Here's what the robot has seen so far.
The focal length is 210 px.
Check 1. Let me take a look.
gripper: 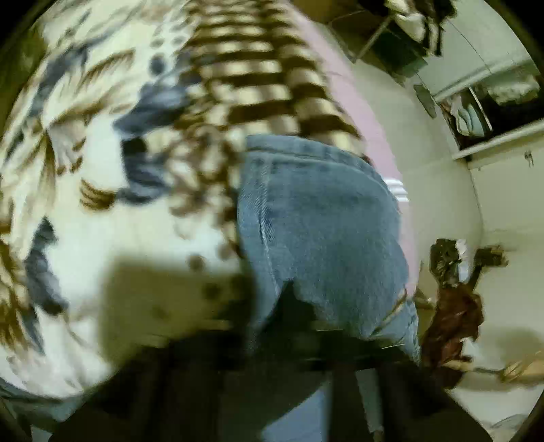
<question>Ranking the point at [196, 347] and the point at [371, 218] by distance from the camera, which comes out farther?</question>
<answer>The point at [371, 218] is further.</answer>
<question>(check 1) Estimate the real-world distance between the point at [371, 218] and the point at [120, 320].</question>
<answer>Roughly 7.2 inches.</answer>
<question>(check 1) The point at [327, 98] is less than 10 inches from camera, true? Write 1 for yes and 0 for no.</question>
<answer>1</answer>
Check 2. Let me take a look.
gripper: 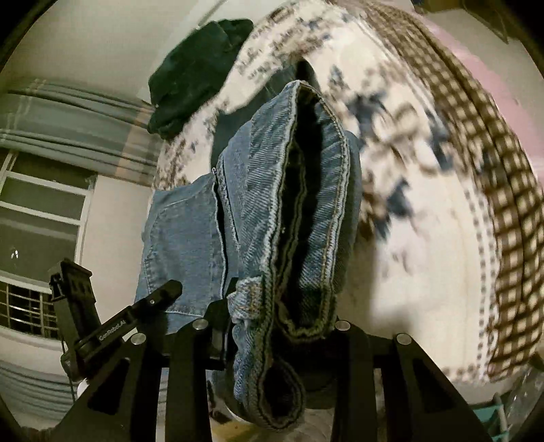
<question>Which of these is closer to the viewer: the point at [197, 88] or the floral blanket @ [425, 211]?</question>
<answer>It's the floral blanket @ [425, 211].</answer>
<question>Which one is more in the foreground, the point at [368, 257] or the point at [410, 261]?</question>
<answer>The point at [410, 261] is in front.</answer>
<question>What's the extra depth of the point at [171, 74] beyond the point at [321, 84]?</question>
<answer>Roughly 20.9 inches farther from the camera.</answer>
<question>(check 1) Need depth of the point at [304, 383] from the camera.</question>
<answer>I'd say 2.9 inches.</answer>
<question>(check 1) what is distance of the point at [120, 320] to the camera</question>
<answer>Estimated at 3.9 inches.</answer>
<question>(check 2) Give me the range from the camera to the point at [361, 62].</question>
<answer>Around 9.7 inches.</answer>
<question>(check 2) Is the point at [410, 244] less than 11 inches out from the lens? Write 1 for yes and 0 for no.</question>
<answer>1</answer>
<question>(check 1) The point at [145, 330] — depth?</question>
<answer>It's roughly 4.1 inches from the lens.</answer>
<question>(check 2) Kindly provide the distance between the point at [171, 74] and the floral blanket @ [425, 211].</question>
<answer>roughly 52.5 inches</answer>
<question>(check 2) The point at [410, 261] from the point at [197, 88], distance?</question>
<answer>About 42.9 inches apart.</answer>
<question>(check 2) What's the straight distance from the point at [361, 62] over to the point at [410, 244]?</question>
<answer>12.2 inches</answer>
